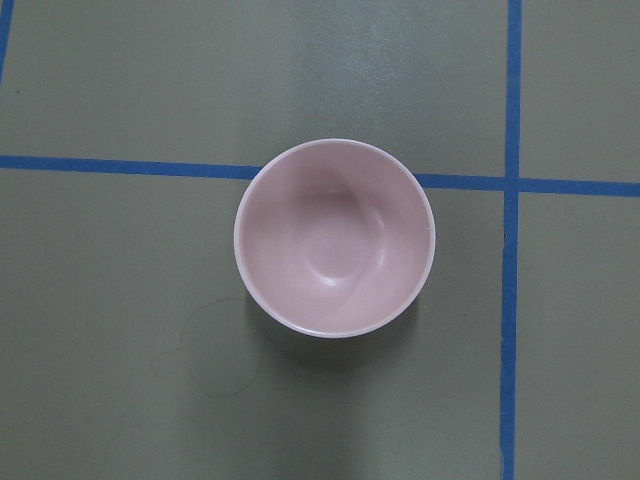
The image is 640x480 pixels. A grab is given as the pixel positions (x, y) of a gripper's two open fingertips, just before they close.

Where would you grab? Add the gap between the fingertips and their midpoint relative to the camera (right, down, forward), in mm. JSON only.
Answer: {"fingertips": [[374, 227], [438, 207]], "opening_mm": 44, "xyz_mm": [58, -14, 308]}

